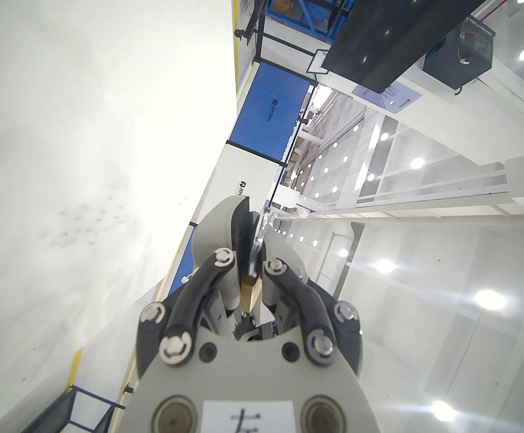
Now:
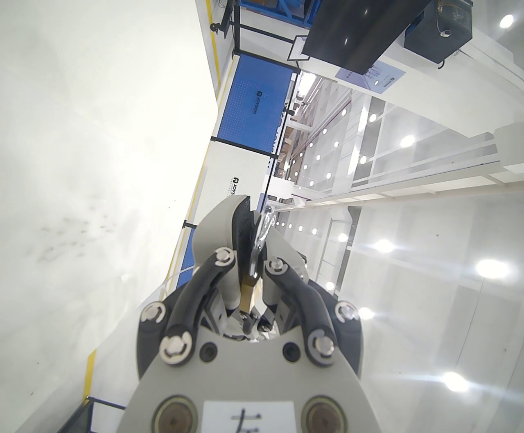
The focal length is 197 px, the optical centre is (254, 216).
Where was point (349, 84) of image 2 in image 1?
[364, 101]
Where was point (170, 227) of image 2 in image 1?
[176, 225]
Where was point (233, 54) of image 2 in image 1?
[253, 61]
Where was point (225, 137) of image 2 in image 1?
[237, 141]
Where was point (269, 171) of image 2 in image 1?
[276, 179]
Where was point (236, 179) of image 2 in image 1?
[243, 183]
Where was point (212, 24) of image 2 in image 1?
[236, 30]
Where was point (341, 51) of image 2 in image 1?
[359, 68]
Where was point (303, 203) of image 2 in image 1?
[306, 214]
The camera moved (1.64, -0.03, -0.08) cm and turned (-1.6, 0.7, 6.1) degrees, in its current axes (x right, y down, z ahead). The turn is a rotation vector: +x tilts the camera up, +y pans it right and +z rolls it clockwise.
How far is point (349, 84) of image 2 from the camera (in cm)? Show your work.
In image 1: (364, 101)
Lens distortion: too large to triangulate
Estimated depth ≈ 302.8 cm
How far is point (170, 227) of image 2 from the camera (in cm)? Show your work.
In image 1: (176, 225)
Lens distortion: small
With the camera's turn undone = (176, 225) rotated by (1.6, -0.7, -6.1) degrees = (174, 228)
Disparity in x = 174 - 170 = 4 px, too small to triangulate
Estimated depth ≈ 52.4 cm
